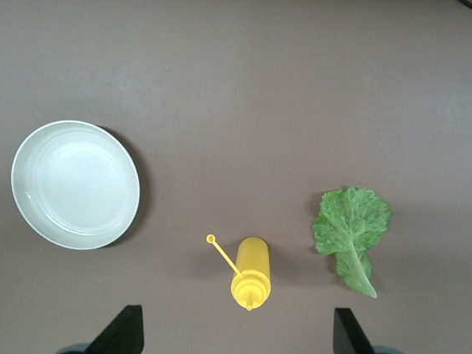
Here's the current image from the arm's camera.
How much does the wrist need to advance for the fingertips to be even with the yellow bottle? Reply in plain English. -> Approx. 20.7 cm.
